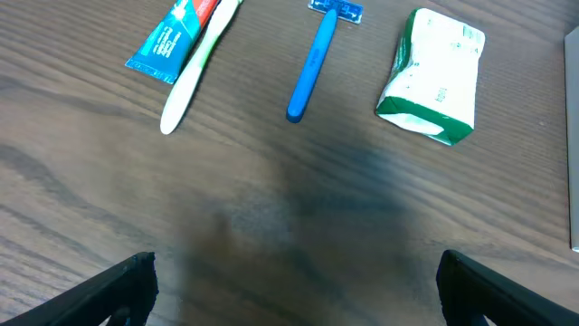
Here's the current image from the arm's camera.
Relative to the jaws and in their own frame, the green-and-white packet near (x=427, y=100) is 3.2 in right, 1.2 in up and 4.0 in forward.
